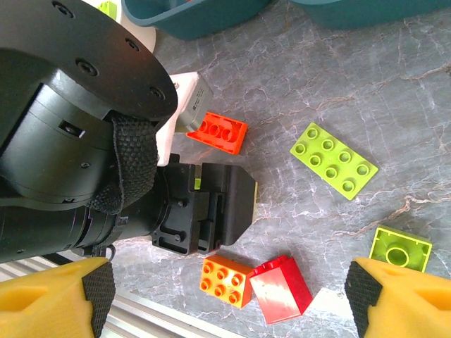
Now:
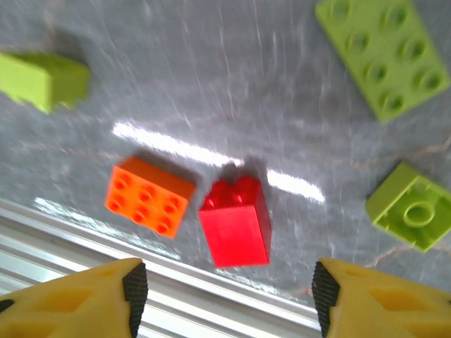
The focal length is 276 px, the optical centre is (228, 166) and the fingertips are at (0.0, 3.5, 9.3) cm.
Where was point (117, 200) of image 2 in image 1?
[205, 281]
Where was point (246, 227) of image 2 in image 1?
[279, 284]
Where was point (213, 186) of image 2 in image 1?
[262, 264]
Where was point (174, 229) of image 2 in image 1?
[240, 299]
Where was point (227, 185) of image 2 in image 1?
[269, 261]
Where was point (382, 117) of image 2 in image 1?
[348, 196]
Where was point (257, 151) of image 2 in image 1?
[286, 237]
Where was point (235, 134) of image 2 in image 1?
[271, 228]
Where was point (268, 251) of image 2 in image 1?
[302, 304]
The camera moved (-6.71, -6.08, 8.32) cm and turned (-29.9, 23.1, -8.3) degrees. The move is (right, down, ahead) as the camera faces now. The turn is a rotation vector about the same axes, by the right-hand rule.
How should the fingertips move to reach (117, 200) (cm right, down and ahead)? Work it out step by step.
In image 1: (205, 281)
Lens distortion: small
With the camera's turn undone = (205, 281) rotated by (29.9, -23.1, 8.3) degrees = (79, 120)
Disparity in y = 120 − 200 = -80 px
Pixels from centre = 120 − 166 = -46 px
Depth = (focal length × move down − pixels from centre × move ahead) ÷ disparity = (276 × (-6.08) − (-46) × 8.32) ÷ (-80) = (-1678.08 − (-382.72)) ÷ (-80) = -1295.36 ÷ (-80) = 16.2 cm
Right of the camera = (x − centre x) × depth ÷ focal length = (117 − 228) × 16.2 ÷ 276 = -6.5 cm
Down from the camera = (y − centre y) × depth ÷ focal length = (200 − 166) × 16.2 ÷ 276 = 2.0 cm
From the fingertips = (right, down, depth) − fingertips = (-6.5, 2.0, 16.2) − (0.0, 3.5, 9.3) = (-6.5, -1.5, 6.9) cm
Would the fingertips close on that exact spot? no
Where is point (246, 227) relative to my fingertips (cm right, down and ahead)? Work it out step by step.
In image 1: (279, 284)
Lens distortion: small
With the camera's turn undone = (279, 284) rotated by (29.9, -23.1, 8.3) degrees = (158, 130)
Disparity in y = 130 − 227 = -97 px
Pixels from centre = 130 − 166 = -36 px
Depth = (focal length × move down − pixels from centre × move ahead) ÷ disparity = (276 × (-6.08) − (-36) × 8.32) ÷ (-97) = (-1678.08 − (-299.52)) ÷ (-97) = -1378.56 ÷ (-97) = 14.2 cm
Right of the camera = (x − centre x) × depth ÷ focal length = (246 − 228) × 14.2 ÷ 276 = 0.9 cm
Down from the camera = (y − centre y) × depth ÷ focal length = (227 − 166) × 14.2 ÷ 276 = 3.1 cm
From the fingertips = (right, down, depth) − fingertips = (0.9, 3.1, 14.2) − (0.0, 3.5, 9.3) = (0.9, -0.4, 4.9) cm
Would the fingertips close on that exact spot? no
